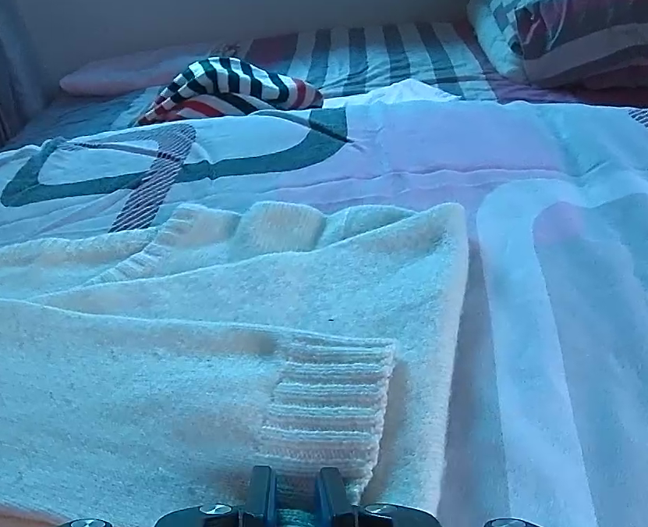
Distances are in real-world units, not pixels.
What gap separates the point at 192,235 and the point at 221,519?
7.89 inches

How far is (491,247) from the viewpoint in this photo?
0.241 m

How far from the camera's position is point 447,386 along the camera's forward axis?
0.173 metres

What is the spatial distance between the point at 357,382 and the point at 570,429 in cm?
6.8

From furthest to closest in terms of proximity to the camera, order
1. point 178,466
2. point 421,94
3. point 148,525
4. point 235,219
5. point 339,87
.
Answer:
point 339,87 > point 421,94 > point 235,219 > point 178,466 > point 148,525

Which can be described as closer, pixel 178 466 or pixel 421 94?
pixel 178 466

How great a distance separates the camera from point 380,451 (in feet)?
0.489

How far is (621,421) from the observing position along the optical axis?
6.37 inches

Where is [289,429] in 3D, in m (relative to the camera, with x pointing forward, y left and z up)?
(0.158, 0.010, -0.046)

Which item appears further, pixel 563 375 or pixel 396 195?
pixel 396 195

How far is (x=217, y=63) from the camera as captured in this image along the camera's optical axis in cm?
90.9

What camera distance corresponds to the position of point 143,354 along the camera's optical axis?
0.204 meters

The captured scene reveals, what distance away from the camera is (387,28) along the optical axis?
5.382 ft

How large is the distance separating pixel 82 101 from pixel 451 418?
162.2cm

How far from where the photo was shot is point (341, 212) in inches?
10.91

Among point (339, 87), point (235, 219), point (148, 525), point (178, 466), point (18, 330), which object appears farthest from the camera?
point (339, 87)

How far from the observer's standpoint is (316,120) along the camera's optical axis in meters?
0.385

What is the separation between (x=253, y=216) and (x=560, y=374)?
0.524ft

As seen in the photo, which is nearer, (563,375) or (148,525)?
(148,525)

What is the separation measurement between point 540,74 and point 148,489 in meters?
1.189

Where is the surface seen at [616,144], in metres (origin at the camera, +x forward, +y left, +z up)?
(0.318, -0.177, 0.077)

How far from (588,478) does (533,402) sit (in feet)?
0.106

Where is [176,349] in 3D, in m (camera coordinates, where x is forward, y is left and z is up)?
(0.204, 0.053, -0.030)
